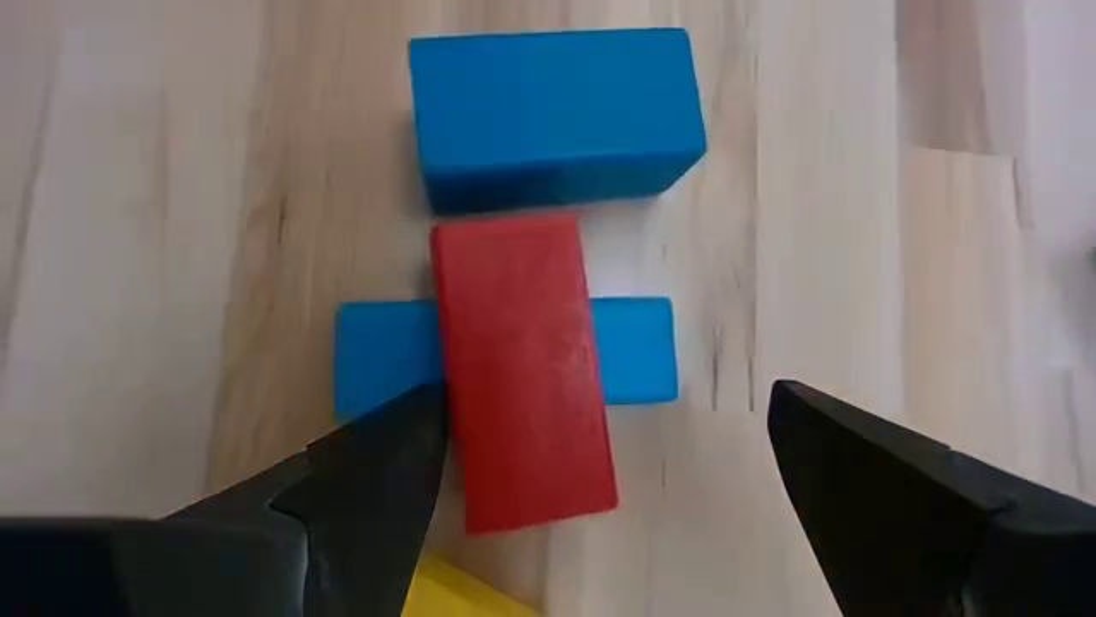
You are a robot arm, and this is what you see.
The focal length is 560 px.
> how far away is the red block seen at (x=519, y=371) from the camera in this shot
10.6cm
> how wide the red block seen at (x=519, y=371) is?
2.9cm
> Please estimate the real-world length of the red block seen at (x=519, y=371), taking its longest visible dimension.
5.8cm
